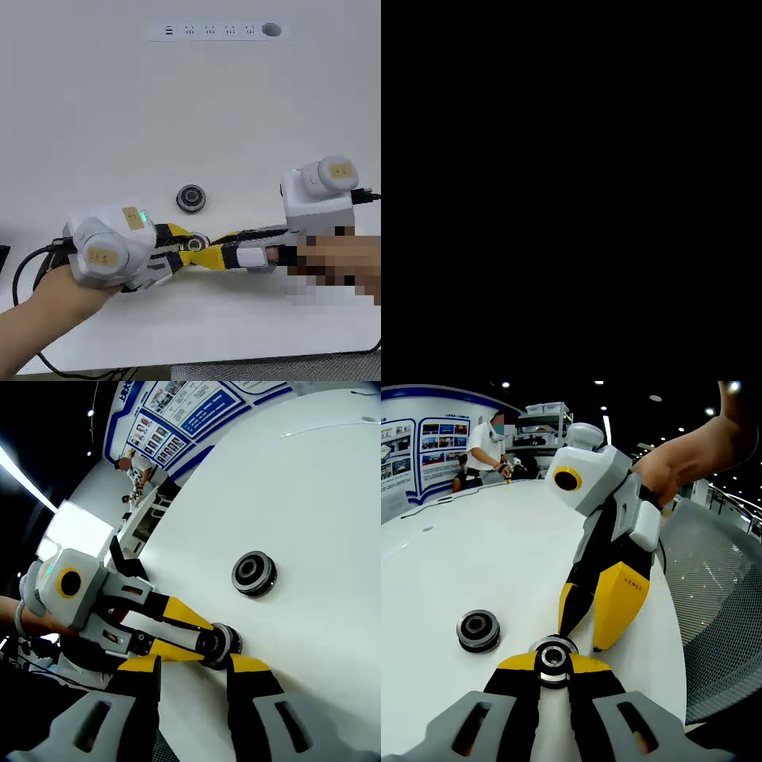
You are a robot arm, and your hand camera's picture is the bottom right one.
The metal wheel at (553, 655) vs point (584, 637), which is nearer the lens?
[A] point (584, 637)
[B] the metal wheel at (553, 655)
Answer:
[B]
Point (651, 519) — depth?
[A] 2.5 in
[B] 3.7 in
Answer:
[B]
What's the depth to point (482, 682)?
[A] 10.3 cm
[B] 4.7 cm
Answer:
[A]
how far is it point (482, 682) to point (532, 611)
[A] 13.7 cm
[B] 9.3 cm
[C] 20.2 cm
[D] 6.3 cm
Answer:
[B]
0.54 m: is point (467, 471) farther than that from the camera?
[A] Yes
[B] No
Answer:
[A]
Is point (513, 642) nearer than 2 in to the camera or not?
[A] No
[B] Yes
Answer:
[A]
